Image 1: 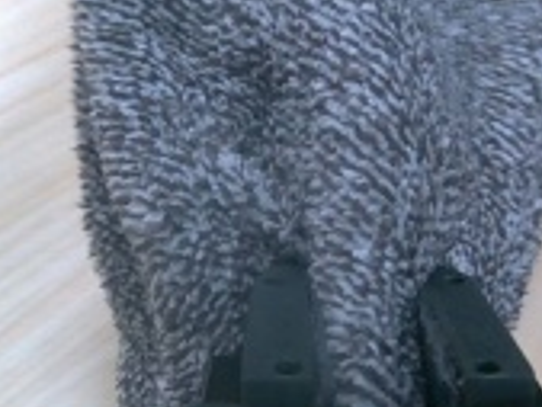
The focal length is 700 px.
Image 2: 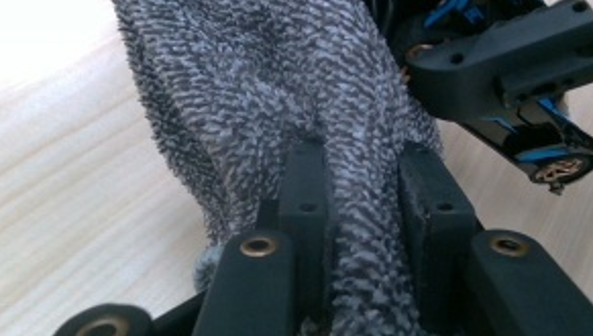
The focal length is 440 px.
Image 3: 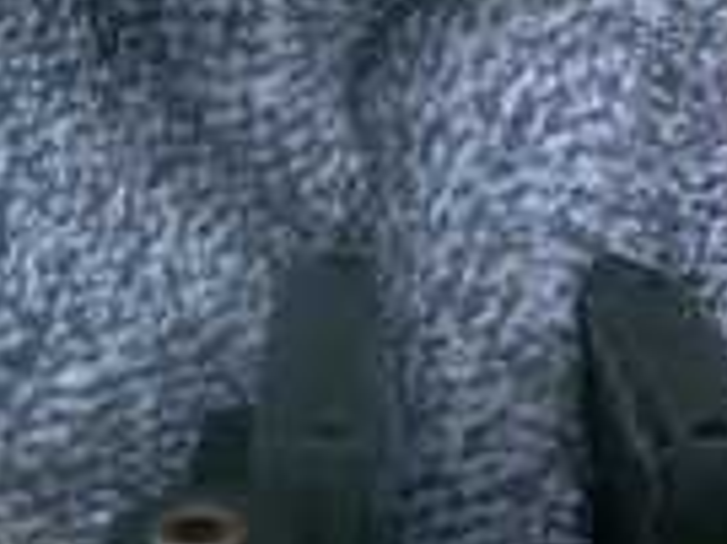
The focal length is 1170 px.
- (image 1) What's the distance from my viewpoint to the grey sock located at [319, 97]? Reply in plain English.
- 10.7 cm or so.
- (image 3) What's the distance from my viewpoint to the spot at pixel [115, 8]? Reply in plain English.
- I'd say 9.5 cm.
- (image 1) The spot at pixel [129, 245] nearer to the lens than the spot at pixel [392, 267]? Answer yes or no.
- no
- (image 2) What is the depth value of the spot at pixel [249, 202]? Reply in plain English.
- About 10.3 cm from the camera.
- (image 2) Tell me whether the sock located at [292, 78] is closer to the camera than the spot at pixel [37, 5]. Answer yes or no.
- yes
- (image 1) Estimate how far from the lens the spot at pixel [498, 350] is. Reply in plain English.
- 7.8 cm, roughly.
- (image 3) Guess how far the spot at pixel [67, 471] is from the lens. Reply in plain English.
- It's about 8.8 cm away.
